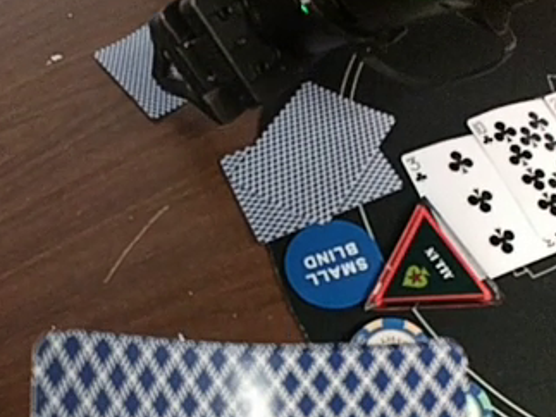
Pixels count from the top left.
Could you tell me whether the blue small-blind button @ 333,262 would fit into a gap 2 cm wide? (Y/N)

N.

